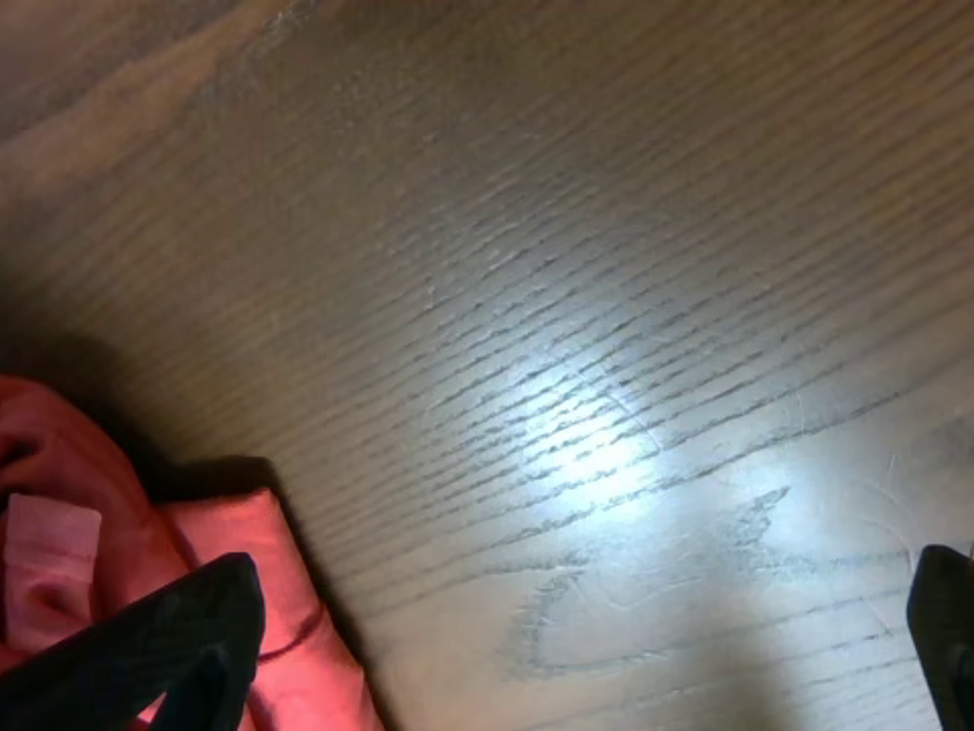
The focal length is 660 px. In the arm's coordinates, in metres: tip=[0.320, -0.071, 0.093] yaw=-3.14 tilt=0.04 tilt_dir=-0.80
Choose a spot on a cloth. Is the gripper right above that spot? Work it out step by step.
Cloth: at (84, 547)
Where the gripper would land: (593, 342)
Error right in the picture ≈ -0.148 m
Error up in the picture ≈ -0.056 m
Picture right, in the arm's axes = (cos(yaw), sin(yaw)) = (cos(-3.14), sin(-3.14)) = (-1.000, -0.002)
Picture up, in the arm's axes = (-sin(yaw), cos(yaw)) = (0.002, -1.000)
Move = error right · picture right + error up · picture up = -0.148 · (-1.000, -0.002) + (-0.056) · (0.002, -1.000) = (0.148, 0.056) m
Target = tip + move = (0.320, -0.071) + (0.148, 0.056) = (0.468, -0.015) m
Distance to move = √(0.148² + 0.056²) = 0.158 m
Lined up (within 0.02 m)? 0.158 ≥ 0.02, so no
